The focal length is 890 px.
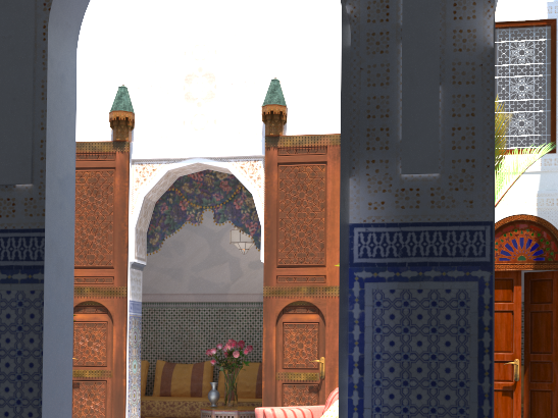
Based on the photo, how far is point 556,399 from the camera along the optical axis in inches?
245

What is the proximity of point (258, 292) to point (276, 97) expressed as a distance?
282cm

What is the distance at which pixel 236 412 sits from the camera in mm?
7413

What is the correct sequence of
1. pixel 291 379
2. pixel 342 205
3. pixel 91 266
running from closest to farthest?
pixel 342 205, pixel 291 379, pixel 91 266

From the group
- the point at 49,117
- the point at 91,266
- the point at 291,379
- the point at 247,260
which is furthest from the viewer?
the point at 247,260

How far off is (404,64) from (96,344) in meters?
5.33

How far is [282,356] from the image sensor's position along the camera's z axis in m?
6.58

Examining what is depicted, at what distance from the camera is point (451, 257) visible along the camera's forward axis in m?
1.93

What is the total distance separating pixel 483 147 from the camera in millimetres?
1954

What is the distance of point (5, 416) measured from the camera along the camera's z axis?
6.84ft

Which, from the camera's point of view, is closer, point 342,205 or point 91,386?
point 342,205

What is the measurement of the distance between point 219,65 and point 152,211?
1264 mm

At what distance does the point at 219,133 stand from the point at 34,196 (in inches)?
192

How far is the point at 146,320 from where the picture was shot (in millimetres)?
9317

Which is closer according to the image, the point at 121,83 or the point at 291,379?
the point at 291,379

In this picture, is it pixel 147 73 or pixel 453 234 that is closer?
pixel 453 234

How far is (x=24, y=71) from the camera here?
2.20 meters

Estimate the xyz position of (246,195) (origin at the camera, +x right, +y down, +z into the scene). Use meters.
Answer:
(-0.26, -0.10, 7.18)

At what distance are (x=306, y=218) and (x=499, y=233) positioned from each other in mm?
1416

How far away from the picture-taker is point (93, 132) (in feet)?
23.7

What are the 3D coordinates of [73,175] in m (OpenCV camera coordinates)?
(-0.48, -0.07, 2.13)

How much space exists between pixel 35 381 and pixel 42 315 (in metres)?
0.16

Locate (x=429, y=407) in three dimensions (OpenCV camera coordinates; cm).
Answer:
(33, 43, 189)
